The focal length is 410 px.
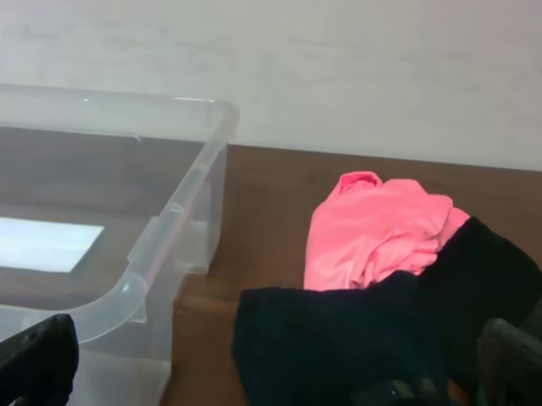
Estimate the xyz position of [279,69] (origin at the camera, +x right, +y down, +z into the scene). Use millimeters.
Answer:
(12, -189, 573)

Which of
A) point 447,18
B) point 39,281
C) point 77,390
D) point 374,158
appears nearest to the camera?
point 77,390

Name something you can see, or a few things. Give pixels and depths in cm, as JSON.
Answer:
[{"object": "black garment", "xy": [355, 342], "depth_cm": 25.0}]

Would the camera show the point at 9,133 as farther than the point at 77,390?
Yes

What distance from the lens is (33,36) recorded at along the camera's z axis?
58.7 centimetres

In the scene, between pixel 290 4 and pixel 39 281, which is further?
pixel 290 4

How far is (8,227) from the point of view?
0.401m

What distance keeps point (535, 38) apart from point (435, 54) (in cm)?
12.5

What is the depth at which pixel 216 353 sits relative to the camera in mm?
295

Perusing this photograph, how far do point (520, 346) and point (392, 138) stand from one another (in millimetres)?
554

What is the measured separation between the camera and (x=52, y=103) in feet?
1.254

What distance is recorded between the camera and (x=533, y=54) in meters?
0.530

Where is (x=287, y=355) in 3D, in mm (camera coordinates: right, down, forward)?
(11, 95, 254)

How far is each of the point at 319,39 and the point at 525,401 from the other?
53.7cm

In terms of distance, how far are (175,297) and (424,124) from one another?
1.441ft

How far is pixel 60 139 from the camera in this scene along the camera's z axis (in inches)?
15.59

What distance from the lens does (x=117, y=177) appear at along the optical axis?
40.7 cm

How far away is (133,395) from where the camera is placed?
0.699 ft
